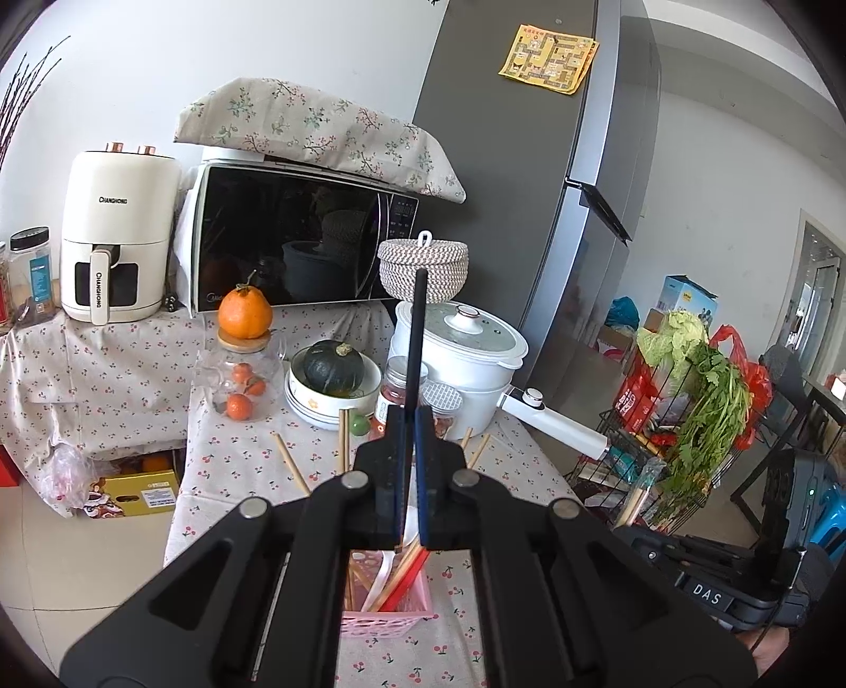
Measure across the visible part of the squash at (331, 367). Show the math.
Physical size ≈ 9.9 cm
Edges: (303, 362), (364, 374)
Size in the image = √((364 - 303)² + (374 - 362)²) = 62 px
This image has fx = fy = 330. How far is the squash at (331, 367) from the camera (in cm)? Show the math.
Depth = focal length · physical size / size in the image = 330 · 9.9 / 62 = 52.7 cm
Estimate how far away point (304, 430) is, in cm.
47.2
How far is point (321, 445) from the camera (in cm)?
45.4
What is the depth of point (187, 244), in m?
0.44
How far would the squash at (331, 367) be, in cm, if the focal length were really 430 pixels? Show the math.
Depth = focal length · physical size / size in the image = 430 · 9.9 / 62 = 68.7 cm
